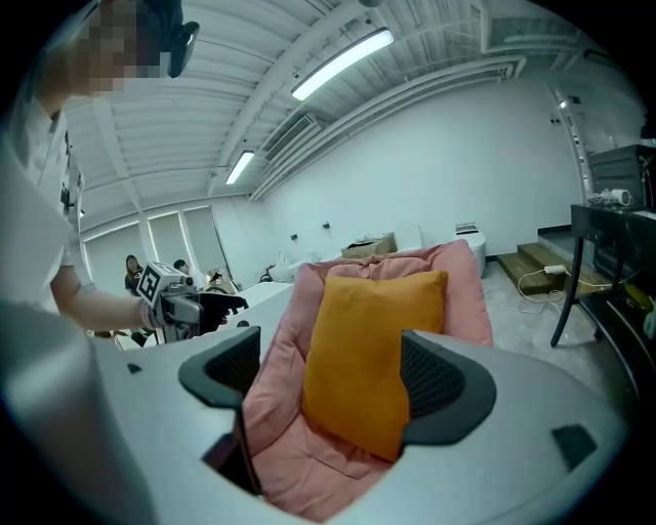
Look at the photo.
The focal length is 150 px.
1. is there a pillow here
yes
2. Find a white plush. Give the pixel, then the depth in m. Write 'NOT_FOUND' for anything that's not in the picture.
NOT_FOUND
